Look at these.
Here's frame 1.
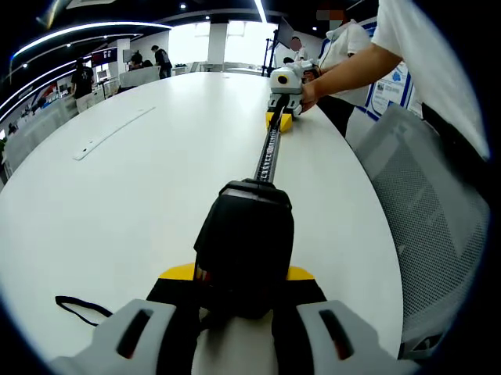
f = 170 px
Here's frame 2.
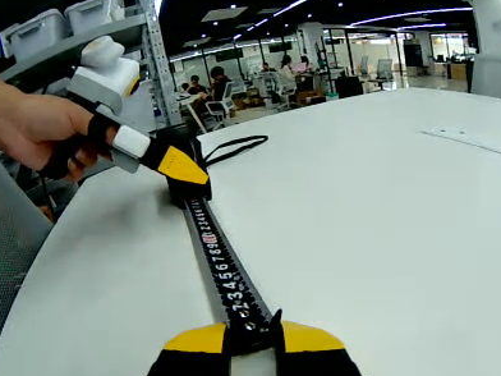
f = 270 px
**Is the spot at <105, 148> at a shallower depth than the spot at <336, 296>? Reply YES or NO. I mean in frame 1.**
NO.

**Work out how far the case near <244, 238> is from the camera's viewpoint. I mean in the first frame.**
7.3 cm.

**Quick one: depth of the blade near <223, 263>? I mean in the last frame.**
16.7 cm.

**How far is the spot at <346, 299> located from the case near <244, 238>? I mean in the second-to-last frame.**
13.5 cm.

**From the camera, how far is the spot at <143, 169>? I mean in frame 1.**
20.7 cm.

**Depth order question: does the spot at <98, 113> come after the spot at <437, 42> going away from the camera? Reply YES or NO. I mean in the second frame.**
NO.

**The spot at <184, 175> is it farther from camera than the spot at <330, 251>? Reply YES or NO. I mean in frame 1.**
YES.

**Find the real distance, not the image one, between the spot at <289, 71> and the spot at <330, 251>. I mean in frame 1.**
36.8 cm.

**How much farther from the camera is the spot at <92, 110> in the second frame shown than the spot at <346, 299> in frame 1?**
11.8 cm.

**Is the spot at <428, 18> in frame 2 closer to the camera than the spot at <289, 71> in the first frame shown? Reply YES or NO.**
NO.

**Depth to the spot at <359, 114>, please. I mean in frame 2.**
54.6 cm.

